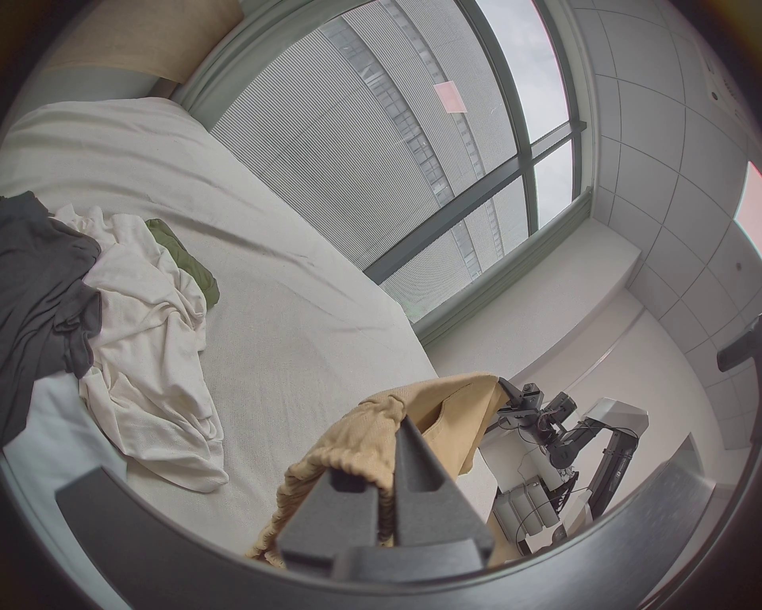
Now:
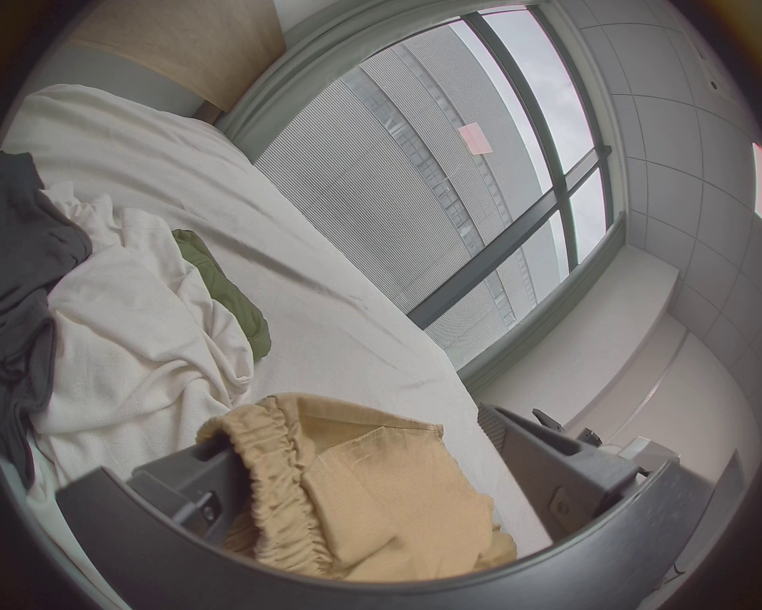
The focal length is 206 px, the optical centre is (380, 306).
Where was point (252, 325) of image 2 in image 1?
[205, 282]
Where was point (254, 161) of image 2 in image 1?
[211, 128]
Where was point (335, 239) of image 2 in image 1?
[291, 198]
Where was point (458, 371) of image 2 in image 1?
[415, 323]
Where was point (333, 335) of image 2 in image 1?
[272, 287]
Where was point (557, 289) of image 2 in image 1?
[517, 249]
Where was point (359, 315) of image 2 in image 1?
[302, 271]
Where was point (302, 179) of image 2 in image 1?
[257, 141]
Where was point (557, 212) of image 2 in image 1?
[520, 177]
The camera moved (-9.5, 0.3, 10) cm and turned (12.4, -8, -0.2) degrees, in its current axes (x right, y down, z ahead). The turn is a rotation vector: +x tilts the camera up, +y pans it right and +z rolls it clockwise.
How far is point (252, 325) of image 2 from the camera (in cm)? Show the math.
Same point in image 1: (205, 282)
Lens distortion: too large to triangulate
Depth ≈ 18.0 cm
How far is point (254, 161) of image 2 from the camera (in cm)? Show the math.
Same point in image 1: (211, 128)
Lens distortion: too large to triangulate
Depth ≈ 70.6 cm
